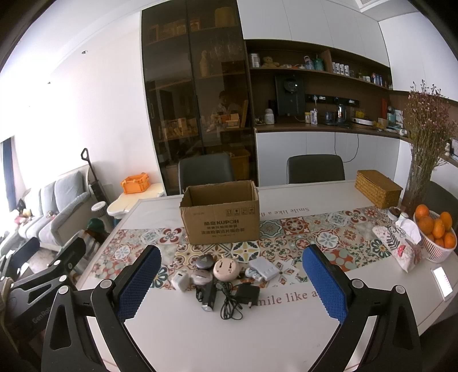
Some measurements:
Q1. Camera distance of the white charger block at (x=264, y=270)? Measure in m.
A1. 0.417 m

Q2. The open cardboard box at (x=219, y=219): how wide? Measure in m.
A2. 0.228 m

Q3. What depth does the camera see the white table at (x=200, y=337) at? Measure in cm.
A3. 28.3 cm

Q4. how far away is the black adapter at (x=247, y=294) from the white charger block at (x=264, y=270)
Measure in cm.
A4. 8.4 cm

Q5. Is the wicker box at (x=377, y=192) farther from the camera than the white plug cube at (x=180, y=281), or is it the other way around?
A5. the wicker box

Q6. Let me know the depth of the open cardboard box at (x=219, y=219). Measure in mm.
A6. 505 mm

